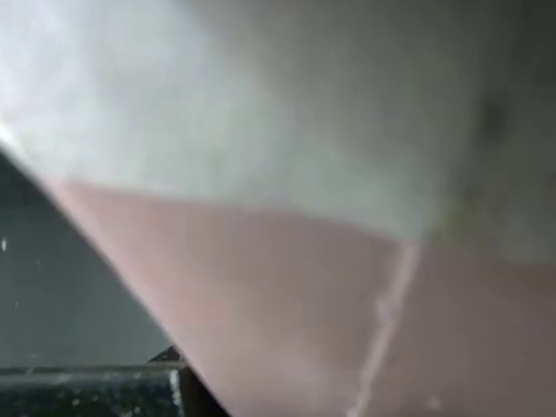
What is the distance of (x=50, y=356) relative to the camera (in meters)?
0.40

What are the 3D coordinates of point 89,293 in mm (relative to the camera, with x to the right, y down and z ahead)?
(-163, 74, 399)

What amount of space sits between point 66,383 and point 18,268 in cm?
43.1

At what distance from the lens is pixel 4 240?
41.2cm

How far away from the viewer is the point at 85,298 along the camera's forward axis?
39.9cm

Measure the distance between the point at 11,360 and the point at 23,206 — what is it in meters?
0.14

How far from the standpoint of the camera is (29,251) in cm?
40.8

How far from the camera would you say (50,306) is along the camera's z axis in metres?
0.40

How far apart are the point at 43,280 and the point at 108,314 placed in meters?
0.07

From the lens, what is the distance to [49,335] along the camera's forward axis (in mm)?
403

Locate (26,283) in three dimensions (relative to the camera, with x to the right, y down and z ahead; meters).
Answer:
(-0.222, 0.066, 0.408)

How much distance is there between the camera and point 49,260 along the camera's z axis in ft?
1.33

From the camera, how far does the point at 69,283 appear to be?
1.319 feet

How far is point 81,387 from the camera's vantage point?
3.7 centimetres

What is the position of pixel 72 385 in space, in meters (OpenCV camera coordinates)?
(-0.016, 0.014, 0.037)
